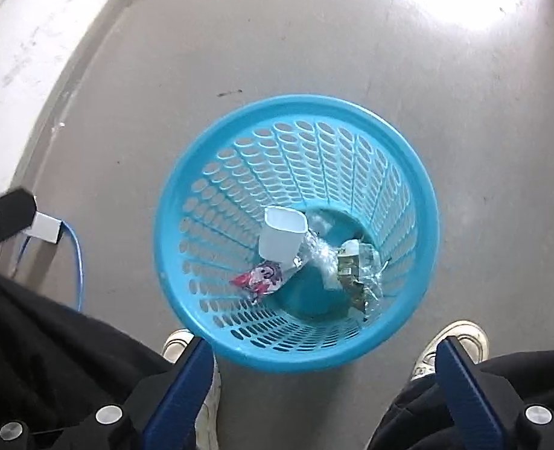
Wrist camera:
Of pixel (222, 262) and pixel (461, 50), the one with the larger depth is pixel (461, 50).
In camera coordinates, pixel (229, 237) has a depth of 0.481 m.
The depth offset of pixel (243, 49) relative to pixel (283, 157) is 0.264 m.
From the viewpoint of this photo, pixel (108, 333) is 0.357 m away.
Going straight from pixel (243, 49) to pixel (283, 157) covers 0.397 m.
Taking depth into account, pixel (222, 262) and pixel (108, 333) are 0.167 m apart.
In this image, the depth of pixel (348, 372) is roughly 0.515 m.
